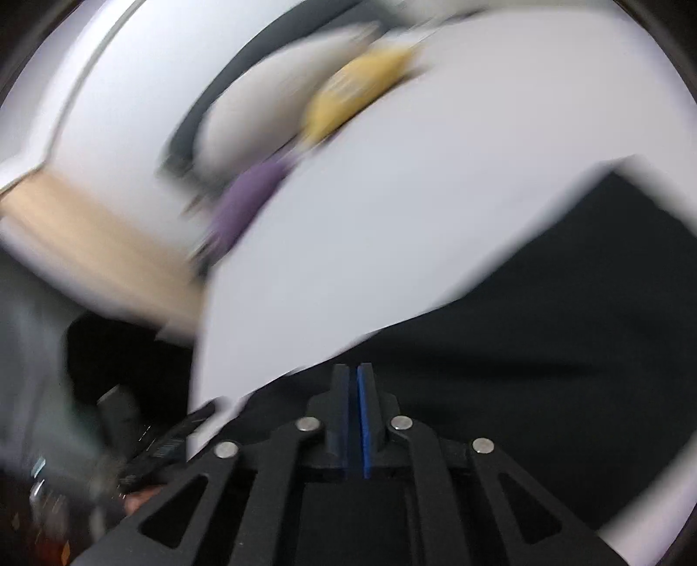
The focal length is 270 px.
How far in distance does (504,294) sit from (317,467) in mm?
144

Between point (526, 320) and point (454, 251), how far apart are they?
0.312ft

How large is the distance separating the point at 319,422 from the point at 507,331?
0.116 meters

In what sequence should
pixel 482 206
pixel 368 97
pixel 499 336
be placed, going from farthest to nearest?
pixel 368 97 → pixel 482 206 → pixel 499 336

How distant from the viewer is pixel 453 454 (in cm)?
6.7

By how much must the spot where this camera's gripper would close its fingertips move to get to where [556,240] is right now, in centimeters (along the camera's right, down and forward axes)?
(13.8, -7.8, 1.1)

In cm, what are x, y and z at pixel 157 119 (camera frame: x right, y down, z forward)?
(-147.6, -140.2, 131.4)

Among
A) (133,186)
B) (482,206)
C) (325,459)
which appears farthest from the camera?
(133,186)

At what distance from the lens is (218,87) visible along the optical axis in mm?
1254

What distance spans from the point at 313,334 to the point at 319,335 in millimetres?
12

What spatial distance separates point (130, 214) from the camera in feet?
5.387

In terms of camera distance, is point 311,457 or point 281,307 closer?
point 311,457

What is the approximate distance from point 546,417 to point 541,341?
4.0cm

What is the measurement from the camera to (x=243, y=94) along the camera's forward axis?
924mm

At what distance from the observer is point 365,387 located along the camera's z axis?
3.90 inches

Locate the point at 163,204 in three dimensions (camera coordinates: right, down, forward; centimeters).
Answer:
(-153.5, -79.7, 173.0)

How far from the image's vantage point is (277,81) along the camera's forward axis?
0.862 metres

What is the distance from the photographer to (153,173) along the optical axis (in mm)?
1554

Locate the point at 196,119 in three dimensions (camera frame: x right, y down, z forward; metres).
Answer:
(-1.101, -1.305, 1.371)

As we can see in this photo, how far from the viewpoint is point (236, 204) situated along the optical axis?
85.7 centimetres

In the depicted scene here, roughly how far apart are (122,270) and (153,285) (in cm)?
25.8

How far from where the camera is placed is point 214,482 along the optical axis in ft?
0.164

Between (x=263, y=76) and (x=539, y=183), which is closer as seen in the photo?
(x=539, y=183)

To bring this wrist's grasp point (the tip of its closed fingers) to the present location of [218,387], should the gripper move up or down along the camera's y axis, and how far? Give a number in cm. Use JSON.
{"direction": "down", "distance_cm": 12.0}

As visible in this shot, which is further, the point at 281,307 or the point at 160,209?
the point at 160,209

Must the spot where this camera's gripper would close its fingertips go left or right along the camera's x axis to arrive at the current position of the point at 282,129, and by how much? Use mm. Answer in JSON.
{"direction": "left", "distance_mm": 312}

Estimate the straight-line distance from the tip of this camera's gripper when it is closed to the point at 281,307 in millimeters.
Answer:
284
